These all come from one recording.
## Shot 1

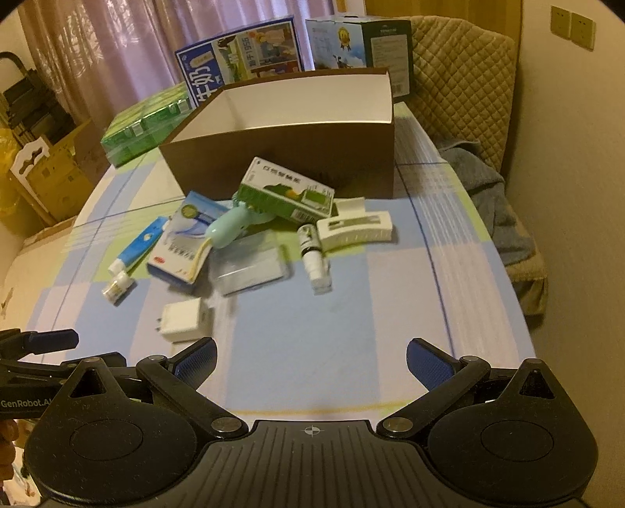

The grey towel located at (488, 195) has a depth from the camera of 67 cm.
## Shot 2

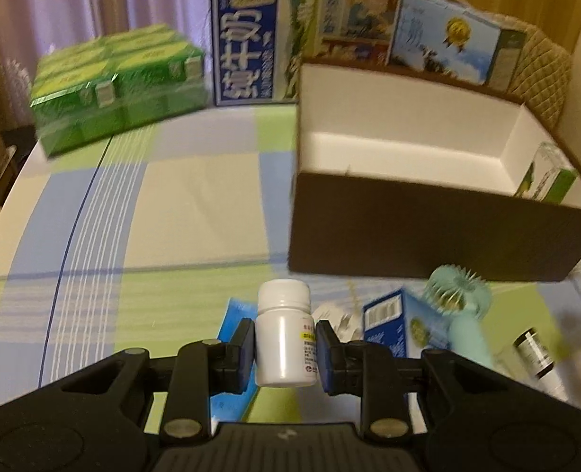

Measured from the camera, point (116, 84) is 41 cm away.
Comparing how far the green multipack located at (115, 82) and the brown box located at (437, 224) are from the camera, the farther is the green multipack.
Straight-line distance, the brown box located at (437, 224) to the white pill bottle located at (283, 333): 19 cm.
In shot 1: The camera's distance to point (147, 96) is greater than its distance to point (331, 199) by 97 cm.
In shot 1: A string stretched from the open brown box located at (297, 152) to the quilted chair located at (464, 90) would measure 65 cm.
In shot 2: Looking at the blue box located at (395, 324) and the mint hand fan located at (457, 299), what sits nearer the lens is the blue box.
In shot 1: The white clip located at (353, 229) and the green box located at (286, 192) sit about 9 cm from each other.
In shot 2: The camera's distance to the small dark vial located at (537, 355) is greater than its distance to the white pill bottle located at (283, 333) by 12 cm.
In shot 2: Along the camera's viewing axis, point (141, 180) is 40 cm out.
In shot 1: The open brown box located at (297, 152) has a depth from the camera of 35 cm.
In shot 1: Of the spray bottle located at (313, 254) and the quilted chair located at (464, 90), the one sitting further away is the quilted chair.
